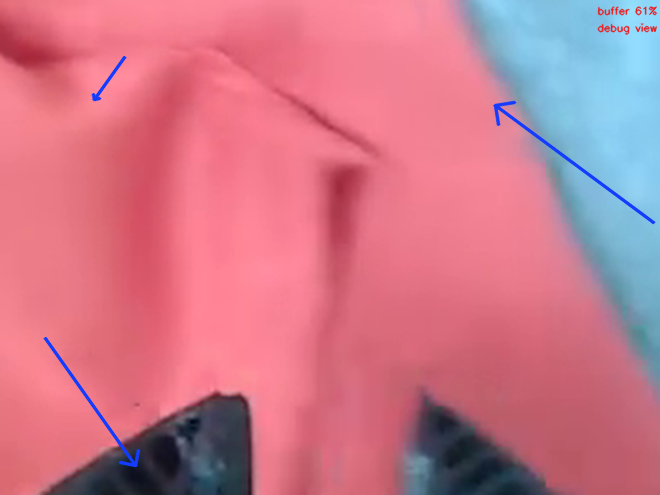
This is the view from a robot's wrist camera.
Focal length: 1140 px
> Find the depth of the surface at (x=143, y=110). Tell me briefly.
Somewhere near 18.1 cm.
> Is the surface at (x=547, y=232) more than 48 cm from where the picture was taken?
No.
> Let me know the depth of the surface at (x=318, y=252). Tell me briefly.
Depth: 19.0 cm.
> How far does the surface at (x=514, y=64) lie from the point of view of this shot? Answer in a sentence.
It's about 18.9 cm away.
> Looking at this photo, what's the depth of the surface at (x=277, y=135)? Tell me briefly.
Roughly 18.5 cm from the viewpoint.
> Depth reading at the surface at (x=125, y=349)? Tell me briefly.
Somewhere near 18.9 cm.
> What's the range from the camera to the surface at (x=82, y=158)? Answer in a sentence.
I'd say 18.1 cm.
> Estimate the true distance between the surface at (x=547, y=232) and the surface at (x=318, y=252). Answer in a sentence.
It comes to 4.0 cm.
